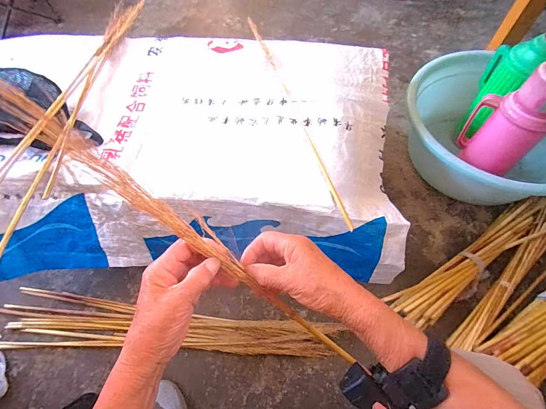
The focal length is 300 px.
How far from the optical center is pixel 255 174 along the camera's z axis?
0.562 m

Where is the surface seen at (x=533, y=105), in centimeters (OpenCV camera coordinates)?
(51.9, -19.6, 59.9)

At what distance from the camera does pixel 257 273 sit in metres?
0.302

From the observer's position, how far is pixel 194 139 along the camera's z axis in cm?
61.1

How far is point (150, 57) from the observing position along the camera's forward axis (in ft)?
2.355

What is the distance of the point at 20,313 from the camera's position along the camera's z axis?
75.4 cm

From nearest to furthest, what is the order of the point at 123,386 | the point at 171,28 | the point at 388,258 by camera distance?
the point at 123,386
the point at 388,258
the point at 171,28

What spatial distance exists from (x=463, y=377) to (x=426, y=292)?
489 millimetres

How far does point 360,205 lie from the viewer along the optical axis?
554 millimetres

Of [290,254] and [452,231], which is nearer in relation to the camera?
[290,254]

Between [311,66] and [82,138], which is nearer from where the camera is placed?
[82,138]

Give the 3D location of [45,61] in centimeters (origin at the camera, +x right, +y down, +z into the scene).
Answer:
(-63.0, -39.6, 83.1)

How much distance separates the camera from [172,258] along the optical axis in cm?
28.8

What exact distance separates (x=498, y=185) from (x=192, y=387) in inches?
32.29

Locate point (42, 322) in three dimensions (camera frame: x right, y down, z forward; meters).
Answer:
(-0.566, 0.291, 0.739)

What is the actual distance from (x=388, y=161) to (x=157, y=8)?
1178mm

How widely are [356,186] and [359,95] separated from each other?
0.736 ft

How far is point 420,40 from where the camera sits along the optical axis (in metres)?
1.167

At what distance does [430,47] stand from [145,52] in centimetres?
102.7

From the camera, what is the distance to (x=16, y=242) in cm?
62.0

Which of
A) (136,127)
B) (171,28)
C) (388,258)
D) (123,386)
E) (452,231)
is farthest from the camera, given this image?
(171,28)

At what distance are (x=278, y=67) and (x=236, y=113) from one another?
0.154m

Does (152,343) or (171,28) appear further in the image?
(171,28)
